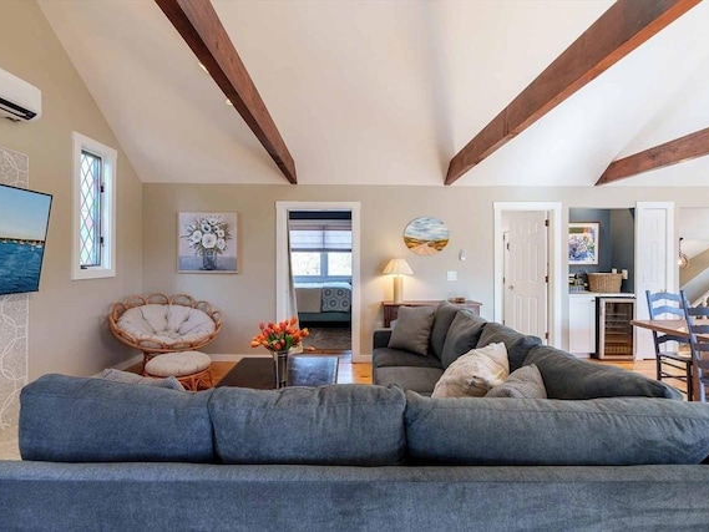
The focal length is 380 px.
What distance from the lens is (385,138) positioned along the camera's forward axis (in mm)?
4101

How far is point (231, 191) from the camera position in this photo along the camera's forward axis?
15.4ft

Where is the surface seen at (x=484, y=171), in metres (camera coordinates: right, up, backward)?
(1.56, 1.14, -4.58)

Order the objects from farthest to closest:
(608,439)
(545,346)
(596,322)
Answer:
(596,322) > (545,346) > (608,439)

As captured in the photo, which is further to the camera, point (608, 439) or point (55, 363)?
point (55, 363)

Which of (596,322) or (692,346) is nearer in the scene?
(692,346)

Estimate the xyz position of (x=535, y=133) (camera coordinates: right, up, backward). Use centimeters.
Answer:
(192, 141, -406)

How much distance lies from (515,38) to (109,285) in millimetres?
4490

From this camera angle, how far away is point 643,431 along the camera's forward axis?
1020mm

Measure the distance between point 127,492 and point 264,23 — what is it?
3027mm

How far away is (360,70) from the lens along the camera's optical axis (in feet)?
10.7

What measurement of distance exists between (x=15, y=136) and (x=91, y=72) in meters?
1.04

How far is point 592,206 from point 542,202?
64 cm

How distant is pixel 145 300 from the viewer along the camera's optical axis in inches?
176

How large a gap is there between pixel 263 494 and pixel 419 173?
4.17 metres

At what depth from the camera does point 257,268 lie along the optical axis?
4.72 meters

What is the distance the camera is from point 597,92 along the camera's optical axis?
363 cm

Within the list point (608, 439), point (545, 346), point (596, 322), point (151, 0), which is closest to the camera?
point (608, 439)

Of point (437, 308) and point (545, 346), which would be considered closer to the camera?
point (545, 346)

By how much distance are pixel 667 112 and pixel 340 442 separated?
16.2 feet

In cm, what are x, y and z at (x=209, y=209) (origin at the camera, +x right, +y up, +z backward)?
(-181, 70, -469)

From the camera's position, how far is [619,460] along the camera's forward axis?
3.32ft

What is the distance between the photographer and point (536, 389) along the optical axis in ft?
4.79
